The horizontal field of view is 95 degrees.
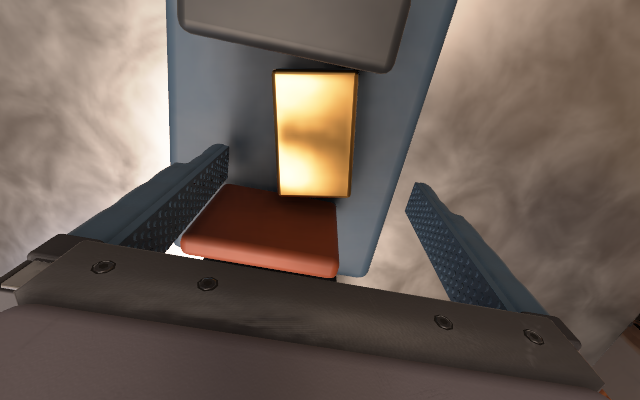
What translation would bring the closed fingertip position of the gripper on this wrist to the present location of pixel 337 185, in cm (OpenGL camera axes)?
(1.1, -0.5, 1.3)

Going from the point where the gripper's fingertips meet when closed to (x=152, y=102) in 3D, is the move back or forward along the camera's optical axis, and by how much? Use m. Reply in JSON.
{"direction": "forward", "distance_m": 0.027}

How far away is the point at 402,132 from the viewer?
8.31 inches

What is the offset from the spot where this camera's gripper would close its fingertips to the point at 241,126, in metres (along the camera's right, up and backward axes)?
(-0.057, 0.038, -0.004)

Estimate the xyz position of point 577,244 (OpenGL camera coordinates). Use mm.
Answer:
(246, -43, -283)

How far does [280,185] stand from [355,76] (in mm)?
81

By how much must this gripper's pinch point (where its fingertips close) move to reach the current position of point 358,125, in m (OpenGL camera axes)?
(0.027, 0.039, -0.002)

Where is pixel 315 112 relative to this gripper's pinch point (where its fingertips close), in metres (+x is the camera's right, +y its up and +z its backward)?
(-0.003, 0.038, 0.032)

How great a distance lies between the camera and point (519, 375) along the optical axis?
0.066 m

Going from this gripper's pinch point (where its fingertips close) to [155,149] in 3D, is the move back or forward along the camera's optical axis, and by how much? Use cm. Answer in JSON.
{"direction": "forward", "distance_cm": 4.4}

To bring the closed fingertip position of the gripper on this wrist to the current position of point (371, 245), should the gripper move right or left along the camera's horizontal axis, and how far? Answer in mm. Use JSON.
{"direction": "right", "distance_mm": 44}

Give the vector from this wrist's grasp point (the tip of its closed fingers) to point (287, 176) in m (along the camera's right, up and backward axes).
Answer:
(-0.022, 0.001, 0.015)

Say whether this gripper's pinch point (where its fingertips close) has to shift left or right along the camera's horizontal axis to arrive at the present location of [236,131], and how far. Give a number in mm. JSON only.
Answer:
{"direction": "left", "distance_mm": 61}

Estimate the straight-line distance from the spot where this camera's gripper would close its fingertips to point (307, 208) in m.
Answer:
0.024

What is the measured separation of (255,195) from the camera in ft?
0.713

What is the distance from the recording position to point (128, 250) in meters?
0.075

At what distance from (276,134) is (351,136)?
46 mm

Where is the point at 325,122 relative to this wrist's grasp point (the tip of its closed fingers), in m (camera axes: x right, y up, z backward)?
(0.003, 0.032, 0.030)

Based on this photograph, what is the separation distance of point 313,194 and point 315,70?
76 millimetres

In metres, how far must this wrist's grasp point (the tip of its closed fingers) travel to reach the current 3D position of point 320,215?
0.025
